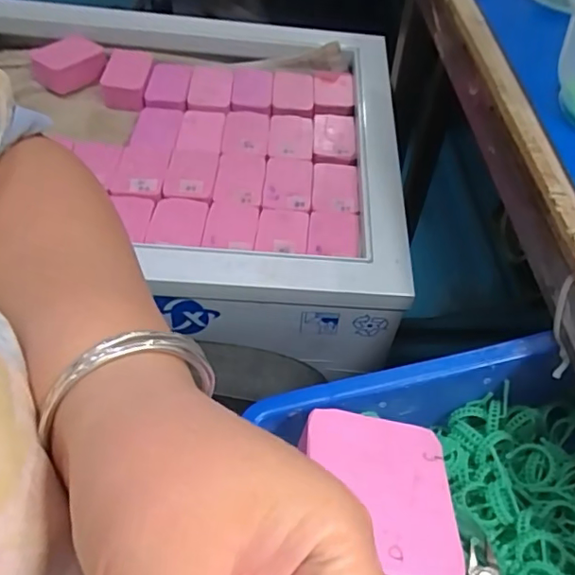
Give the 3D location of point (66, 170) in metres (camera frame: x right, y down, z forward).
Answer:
(-0.101, -0.053, 0.268)

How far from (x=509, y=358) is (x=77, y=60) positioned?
0.583 m

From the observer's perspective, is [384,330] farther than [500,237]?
No

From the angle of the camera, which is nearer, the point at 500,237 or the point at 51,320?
the point at 51,320

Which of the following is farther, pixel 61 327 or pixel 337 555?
pixel 61 327

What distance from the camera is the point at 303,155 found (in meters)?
0.566

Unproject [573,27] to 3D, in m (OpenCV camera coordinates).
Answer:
(0.169, -0.149, 0.321)

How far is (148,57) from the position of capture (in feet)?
2.163

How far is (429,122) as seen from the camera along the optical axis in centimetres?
88.2

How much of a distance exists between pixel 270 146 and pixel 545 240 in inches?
12.95

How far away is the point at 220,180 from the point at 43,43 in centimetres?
28.4

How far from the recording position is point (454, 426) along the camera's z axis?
12.45 inches

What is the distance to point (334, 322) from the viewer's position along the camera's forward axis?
468mm

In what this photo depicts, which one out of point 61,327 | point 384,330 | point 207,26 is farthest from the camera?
point 207,26

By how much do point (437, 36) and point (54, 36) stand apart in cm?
44.0

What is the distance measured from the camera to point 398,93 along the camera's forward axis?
0.838 meters

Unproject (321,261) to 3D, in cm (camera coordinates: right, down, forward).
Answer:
(3.1, -1.9, 45.4)

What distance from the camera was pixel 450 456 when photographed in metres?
0.299

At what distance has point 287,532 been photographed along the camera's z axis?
0.386ft

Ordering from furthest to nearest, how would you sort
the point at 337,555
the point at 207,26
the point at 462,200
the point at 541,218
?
the point at 462,200, the point at 207,26, the point at 541,218, the point at 337,555

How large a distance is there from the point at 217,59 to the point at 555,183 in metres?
0.487

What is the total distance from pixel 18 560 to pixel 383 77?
25.30 inches

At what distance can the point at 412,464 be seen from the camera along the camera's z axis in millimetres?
262
